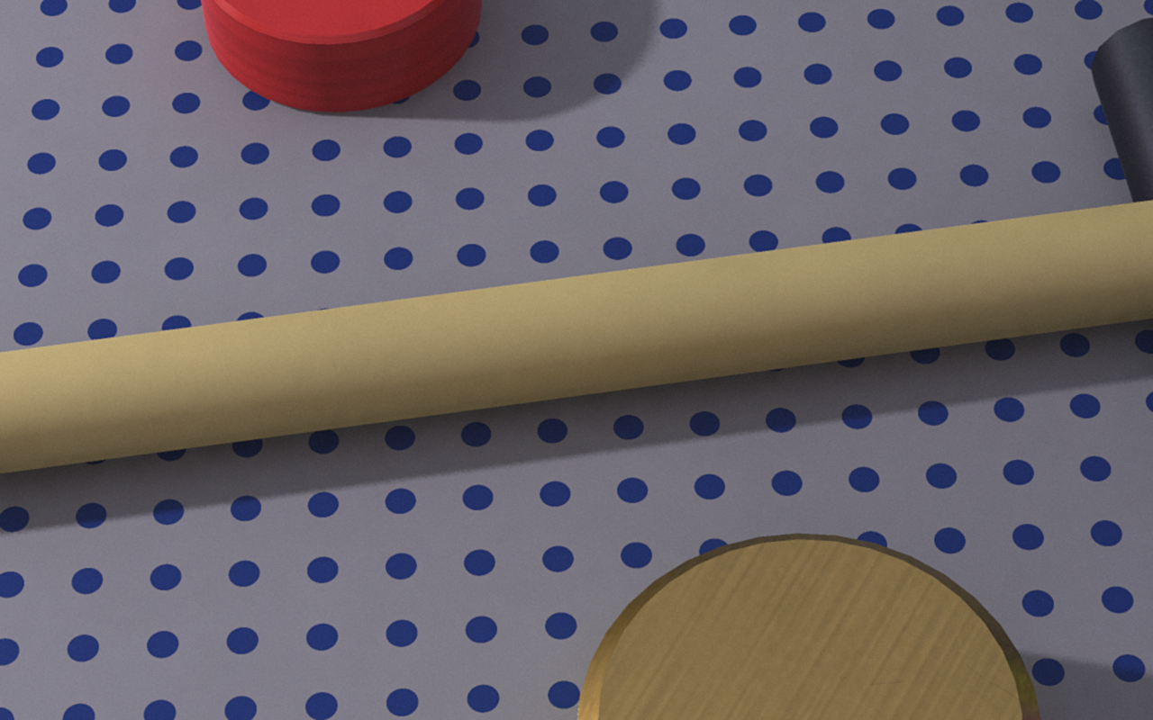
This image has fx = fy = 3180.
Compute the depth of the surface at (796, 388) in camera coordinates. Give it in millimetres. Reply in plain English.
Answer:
The depth is 664 mm.
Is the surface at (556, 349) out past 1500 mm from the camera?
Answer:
No
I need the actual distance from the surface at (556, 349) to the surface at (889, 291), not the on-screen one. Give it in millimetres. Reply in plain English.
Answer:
About 69 mm.
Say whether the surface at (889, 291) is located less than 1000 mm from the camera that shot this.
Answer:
Yes
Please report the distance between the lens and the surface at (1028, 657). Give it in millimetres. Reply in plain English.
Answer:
624 mm.
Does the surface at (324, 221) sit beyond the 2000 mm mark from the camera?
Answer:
No
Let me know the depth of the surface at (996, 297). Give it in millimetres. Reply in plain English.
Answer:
652 mm.
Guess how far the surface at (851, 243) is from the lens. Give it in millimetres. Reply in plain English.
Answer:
657 mm.
